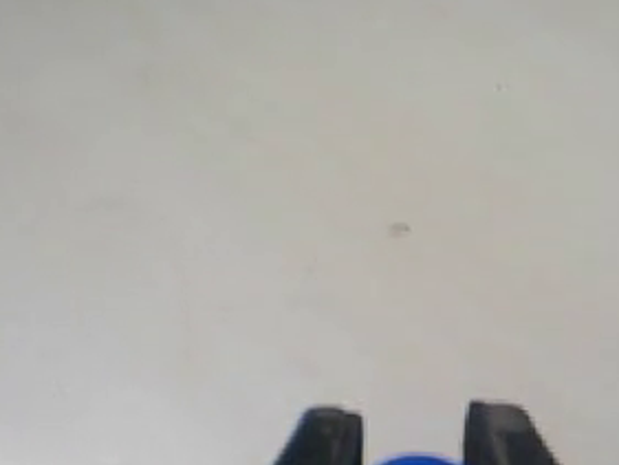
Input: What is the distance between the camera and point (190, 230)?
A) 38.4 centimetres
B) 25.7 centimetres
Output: A) 38.4 centimetres
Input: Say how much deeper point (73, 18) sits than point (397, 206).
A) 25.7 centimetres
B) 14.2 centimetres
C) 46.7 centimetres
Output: B) 14.2 centimetres
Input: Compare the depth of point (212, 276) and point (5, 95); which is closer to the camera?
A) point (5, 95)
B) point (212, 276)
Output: B) point (212, 276)
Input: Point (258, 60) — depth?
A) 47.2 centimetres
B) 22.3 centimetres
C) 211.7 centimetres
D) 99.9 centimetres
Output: A) 47.2 centimetres
